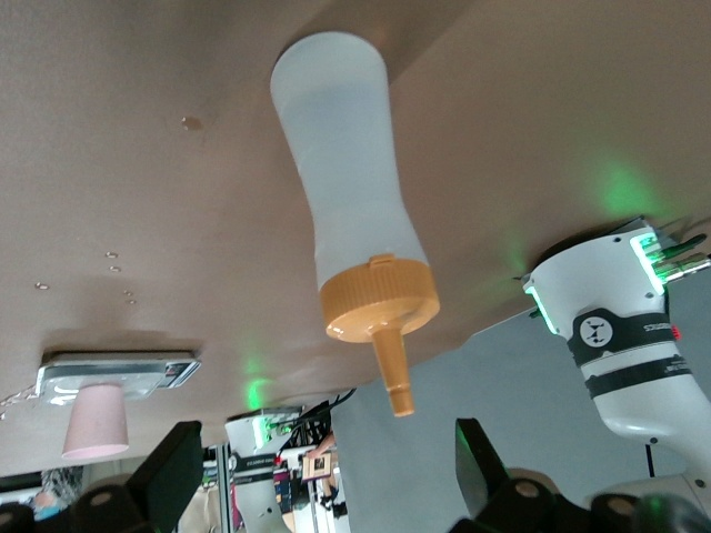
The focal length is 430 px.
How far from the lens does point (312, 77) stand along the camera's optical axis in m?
0.225

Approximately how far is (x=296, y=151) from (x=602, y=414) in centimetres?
50.6

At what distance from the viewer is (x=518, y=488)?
0.102m

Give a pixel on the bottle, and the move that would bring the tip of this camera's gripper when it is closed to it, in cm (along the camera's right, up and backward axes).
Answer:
(346, 212), offset (0.5, 8.5, -3.0)

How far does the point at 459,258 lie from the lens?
54.6cm

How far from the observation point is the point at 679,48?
29.3 centimetres

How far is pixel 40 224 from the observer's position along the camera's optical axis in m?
0.326

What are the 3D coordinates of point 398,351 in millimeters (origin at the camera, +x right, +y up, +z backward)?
(18, -37, -189)

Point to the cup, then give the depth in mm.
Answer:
(98,420), 556 mm

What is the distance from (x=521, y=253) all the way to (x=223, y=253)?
0.381 m

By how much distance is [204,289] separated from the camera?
1.581 feet

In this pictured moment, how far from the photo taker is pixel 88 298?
1.465 ft

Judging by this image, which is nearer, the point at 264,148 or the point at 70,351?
the point at 264,148

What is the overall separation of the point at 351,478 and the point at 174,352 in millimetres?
1691

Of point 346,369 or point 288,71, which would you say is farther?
point 346,369

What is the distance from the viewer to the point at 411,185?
14.96 inches

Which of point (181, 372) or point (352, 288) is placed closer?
point (352, 288)

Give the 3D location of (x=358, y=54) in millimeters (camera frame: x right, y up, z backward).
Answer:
(0, 115, -231)

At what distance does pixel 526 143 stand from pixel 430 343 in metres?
0.625
